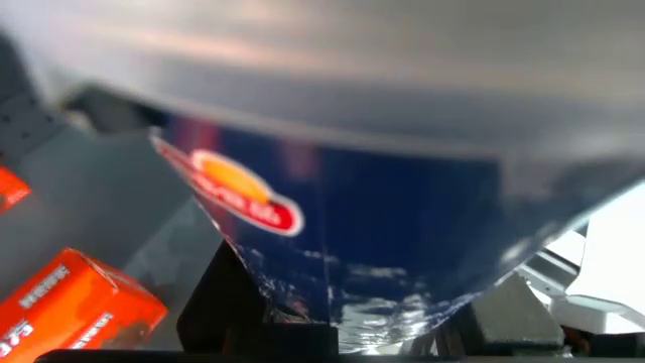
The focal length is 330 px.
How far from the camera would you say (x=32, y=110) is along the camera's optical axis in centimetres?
30.1

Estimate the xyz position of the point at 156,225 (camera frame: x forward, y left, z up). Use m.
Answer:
(0.301, 0.149, -0.037)

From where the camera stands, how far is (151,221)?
302 mm

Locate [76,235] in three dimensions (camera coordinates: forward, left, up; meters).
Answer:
(0.286, 0.211, -0.044)

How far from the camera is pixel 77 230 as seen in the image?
28.8cm

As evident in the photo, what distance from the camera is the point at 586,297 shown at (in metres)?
0.324

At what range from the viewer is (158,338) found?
254mm

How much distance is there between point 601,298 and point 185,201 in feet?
1.349

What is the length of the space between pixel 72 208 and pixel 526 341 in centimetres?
35.1

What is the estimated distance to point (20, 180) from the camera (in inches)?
11.57

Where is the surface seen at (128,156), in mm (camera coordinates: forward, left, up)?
(331, 192, 27)

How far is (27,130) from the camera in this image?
1.002ft

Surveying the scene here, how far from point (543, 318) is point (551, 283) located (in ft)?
1.103

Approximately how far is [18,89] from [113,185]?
10.7 cm

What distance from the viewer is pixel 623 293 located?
31.8 centimetres

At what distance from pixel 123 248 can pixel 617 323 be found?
443 millimetres

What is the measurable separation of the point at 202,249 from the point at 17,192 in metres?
0.168

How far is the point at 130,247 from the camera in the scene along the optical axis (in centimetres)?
28.8
